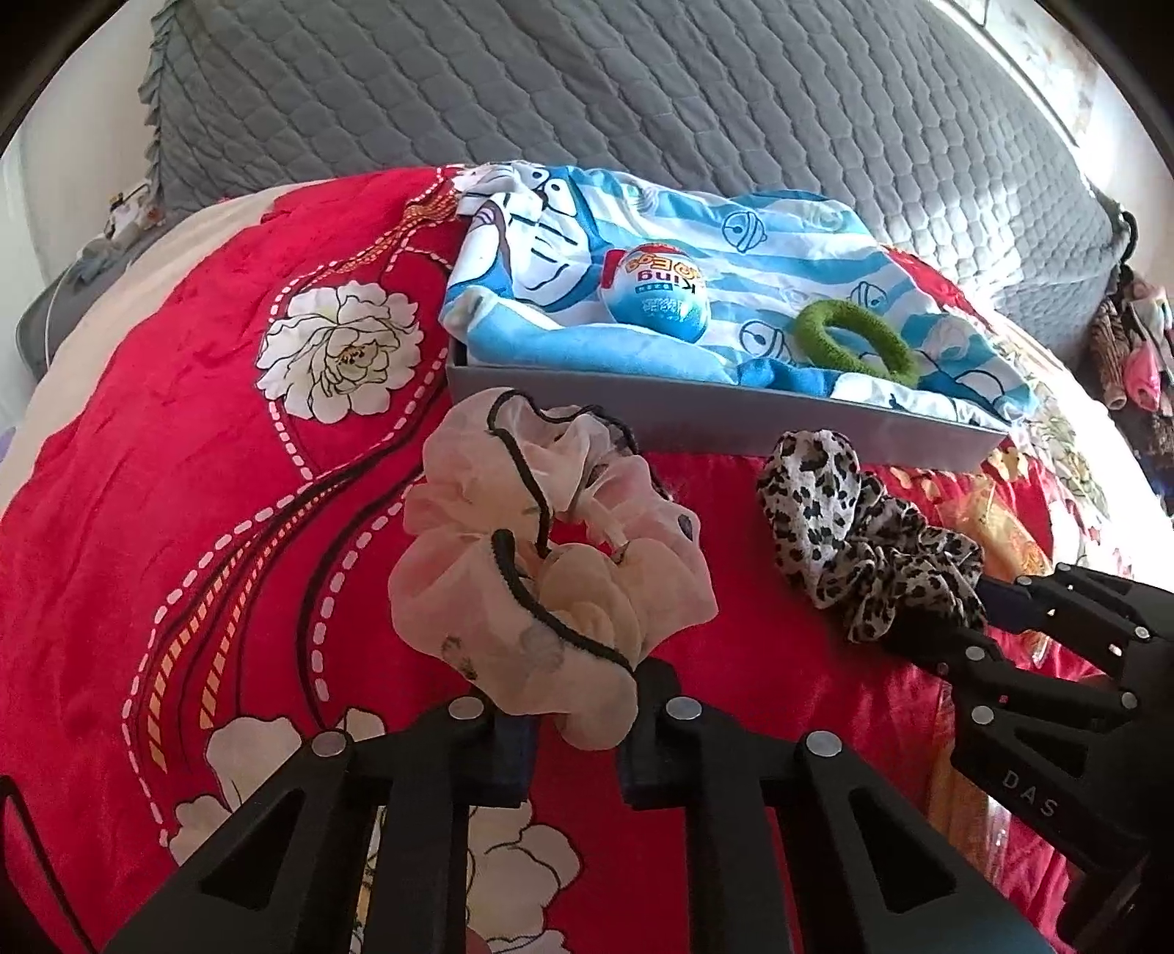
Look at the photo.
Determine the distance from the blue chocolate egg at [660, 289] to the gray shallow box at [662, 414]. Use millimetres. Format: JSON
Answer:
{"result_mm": 59}
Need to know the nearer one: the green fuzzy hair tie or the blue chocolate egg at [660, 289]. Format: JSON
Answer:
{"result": "blue chocolate egg"}
